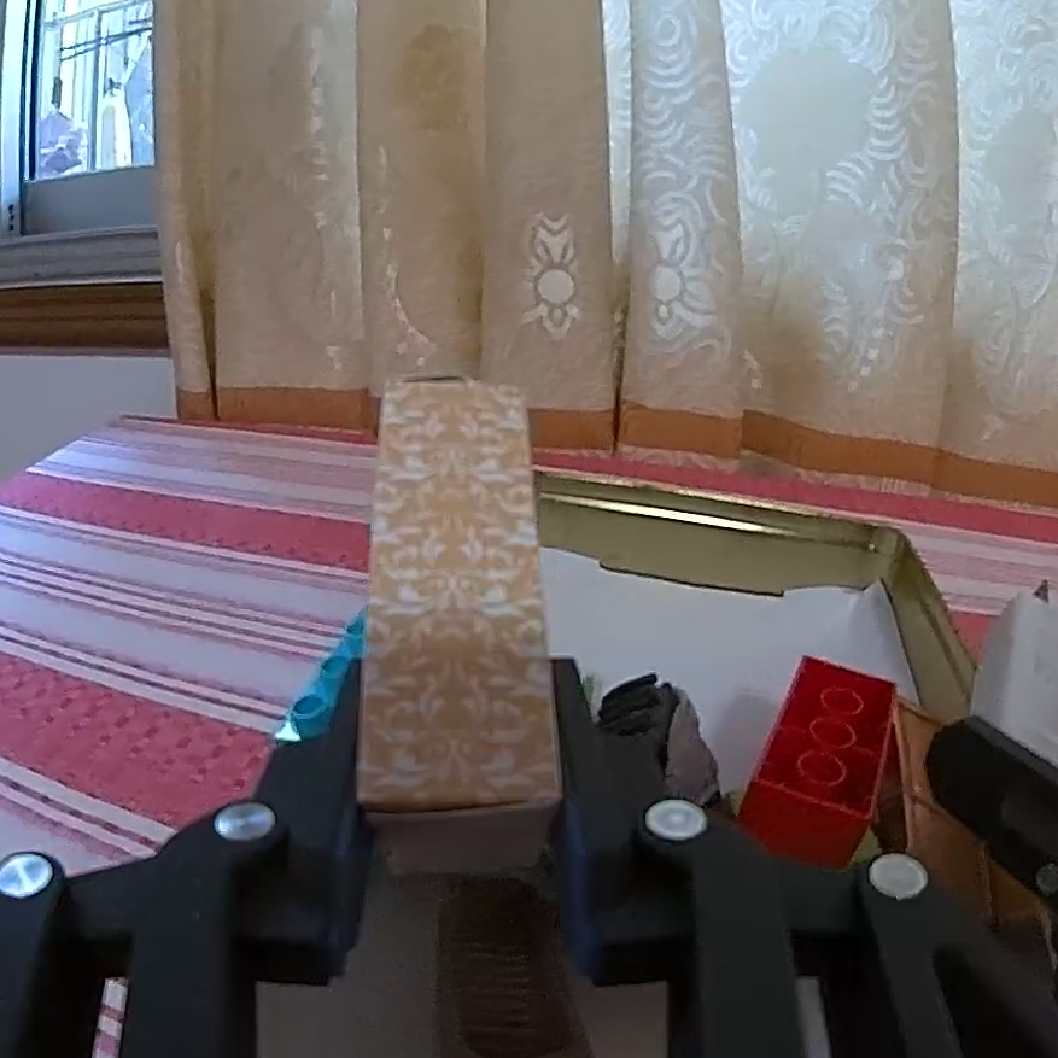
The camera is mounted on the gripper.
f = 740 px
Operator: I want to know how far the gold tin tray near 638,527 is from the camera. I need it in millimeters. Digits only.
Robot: 343
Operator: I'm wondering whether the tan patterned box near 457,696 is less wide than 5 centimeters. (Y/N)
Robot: Y
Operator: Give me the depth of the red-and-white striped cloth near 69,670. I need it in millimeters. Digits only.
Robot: 264
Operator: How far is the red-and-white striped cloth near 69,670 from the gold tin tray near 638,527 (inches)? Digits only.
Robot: 10.3
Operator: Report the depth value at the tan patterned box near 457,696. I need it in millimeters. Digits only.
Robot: 93
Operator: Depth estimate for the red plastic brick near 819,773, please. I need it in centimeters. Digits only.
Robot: 15.6
